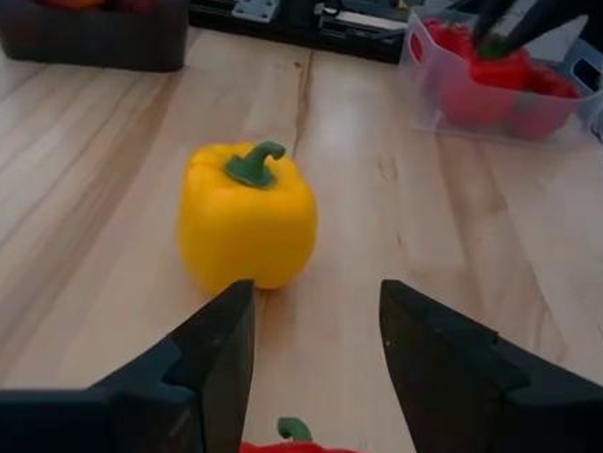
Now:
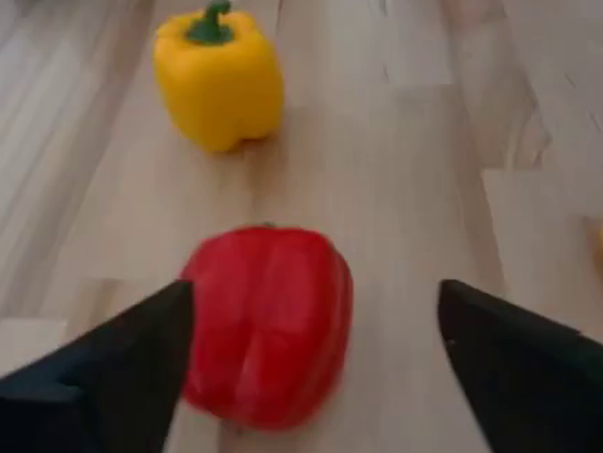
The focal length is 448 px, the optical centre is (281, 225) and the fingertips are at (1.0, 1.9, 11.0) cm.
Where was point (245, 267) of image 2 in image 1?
out of view
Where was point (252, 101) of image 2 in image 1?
[280, 252]
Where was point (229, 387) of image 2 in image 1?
out of view
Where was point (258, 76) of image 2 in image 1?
[294, 229]
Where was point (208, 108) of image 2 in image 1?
[232, 249]
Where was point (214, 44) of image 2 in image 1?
[254, 185]
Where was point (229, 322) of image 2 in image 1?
out of view
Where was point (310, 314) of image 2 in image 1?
out of view
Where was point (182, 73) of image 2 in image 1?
[213, 207]
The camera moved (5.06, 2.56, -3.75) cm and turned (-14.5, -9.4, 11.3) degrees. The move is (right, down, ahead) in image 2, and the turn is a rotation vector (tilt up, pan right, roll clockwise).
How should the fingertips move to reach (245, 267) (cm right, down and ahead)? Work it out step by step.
Same point in image 1: out of view, so can't triangulate
Estimated depth ≈ 17.1 cm
Right of the camera = (x - centre x) * depth / focal length = (245 - 281) * 17.1 / 448 = -1.4 cm
Down from the camera = (y - centre y) * depth / focal length = (267 - 225) * 17.1 / 448 = 1.6 cm
From the fingertips = (right, down, depth) - fingertips = (-1.4, 1.6, 17.1) - (1.0, 1.9, 11.0) = (-2.4, -0.3, 6.1) cm
Between the fingers? no
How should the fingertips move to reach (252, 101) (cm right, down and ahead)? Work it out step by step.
Same point in image 1: (280, 252)
Lens distortion: small
With the camera's turn undone = (280, 252) rotated by (14.5, 9.4, -11.3) degrees = (349, 130)
Parallax in x = 349 - 252 = 97 px
Pixels from centre = 349 - 281 = 68 px
Depth = (focal length * move right - pixels from centre * move ahead) / parallax = (448 * 5.06 - 68 * (-3.75)) / 97 = (2266.88 - (-255)) / 97 = 2521.88 / 97 = 26.0 cm
Right of the camera = (x - centre x) * depth / focal length = (252 - 281) * 26.0 / 448 = -1.7 cm
Down from the camera = (y - centre y) * depth / focal length = (101 - 225) * 26.0 / 448 = -7.2 cm
From the fingertips = (right, down, depth) - fingertips = (-1.7, -7.2, 26.0) - (1.0, 1.9, 11.0) = (-2.7, -9.1, 15.0) cm
Between the fingers? no
